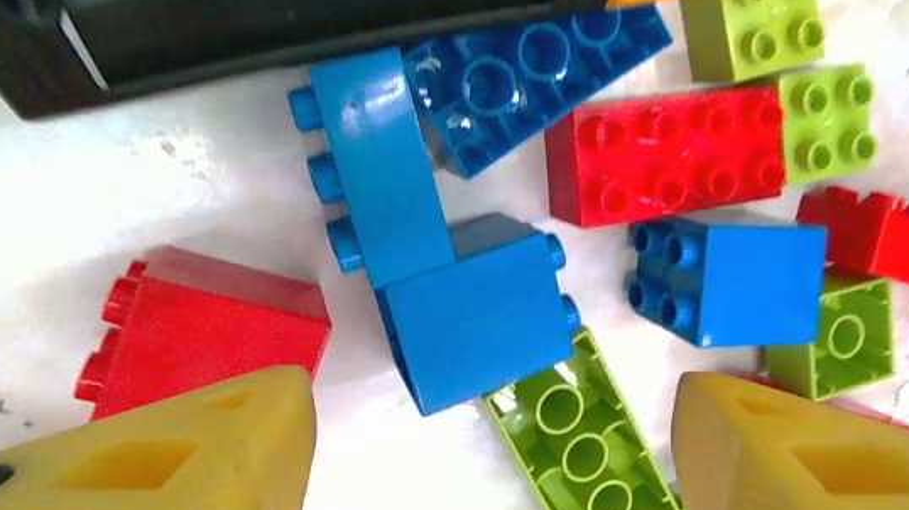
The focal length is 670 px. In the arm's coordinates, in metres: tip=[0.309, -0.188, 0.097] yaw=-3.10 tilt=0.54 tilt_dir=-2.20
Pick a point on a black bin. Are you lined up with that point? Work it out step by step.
Black bin: pixel (298, 4)
Going straight down, the gripper lands at: (409, 311)
Error right in the picture ≈ -0.023 m
Error up in the picture ≈ 0.063 m
Picture right, in the arm's axes = (cos(yaw), sin(yaw)) = (cos(-3.10), sin(-3.10)) = (-0.999, -0.042)
Picture up, in the arm's axes = (-sin(yaw), cos(yaw)) = (0.042, -0.999)
Move = error right × picture right + error up × picture up = -0.023 × (-0.999, -0.042) + 0.063 × (0.042, -0.999) = (0.026, -0.062) m
Goal = tip + move = (0.309, -0.188) + (0.026, -0.062) = (0.335, -0.250) m
Distance to move = √(0.026² + (-0.062)²) = 0.067 m
Lined up (within 0.02 m)? 0.067 ≥ 0.02, so no
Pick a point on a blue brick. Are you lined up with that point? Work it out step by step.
Blue brick: pixel (467, 316)
Going straight down, the gripper lands at: (409, 311)
Error right in the picture ≈ 0.013 m
Error up in the picture ≈ -0.002 m
Picture right, in the arm's axes = (cos(yaw), sin(yaw)) = (cos(-3.10), sin(-3.10)) = (-0.999, -0.042)
Picture up, in the arm's axes = (-sin(yaw), cos(yaw)) = (0.042, -0.999)
Move = error right × picture right + error up × picture up = 0.013 × (-0.999, -0.042) + (-0.002) × (0.042, -0.999) = (-0.013, 0.001) m
Goal = tip + move = (0.309, -0.188) + (-0.013, 0.001) = (0.296, -0.187) m
Distance to move = √((-0.013)² + 0.001²) = 0.013 m
Lined up (within 0.02 m)? 0.013 < 0.02, so yes
